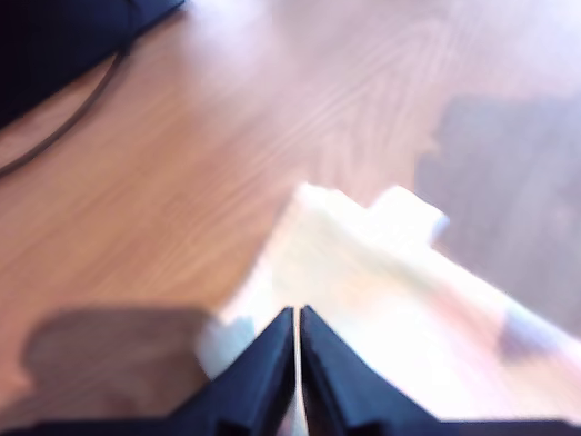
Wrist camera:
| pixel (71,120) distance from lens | 30.1 centimetres |
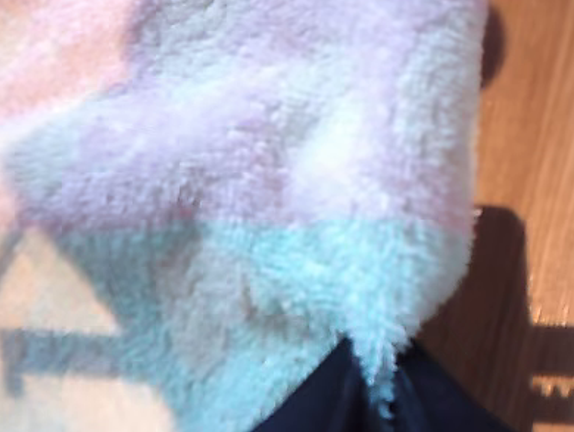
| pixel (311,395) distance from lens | 10.2 centimetres |
